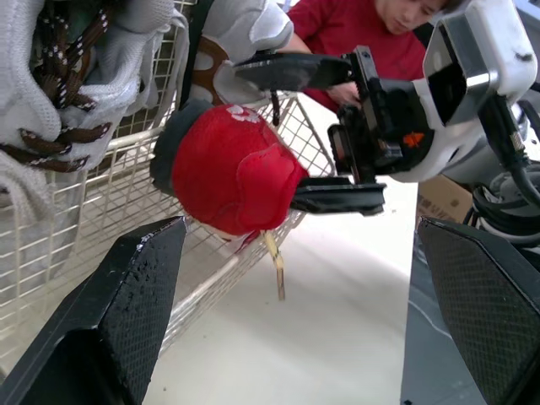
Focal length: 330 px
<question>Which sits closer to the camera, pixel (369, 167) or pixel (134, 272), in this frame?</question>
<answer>Pixel (134, 272).</answer>
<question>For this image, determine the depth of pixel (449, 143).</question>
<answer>18 cm.</answer>
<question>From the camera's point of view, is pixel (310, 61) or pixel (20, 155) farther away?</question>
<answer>Pixel (310, 61).</answer>
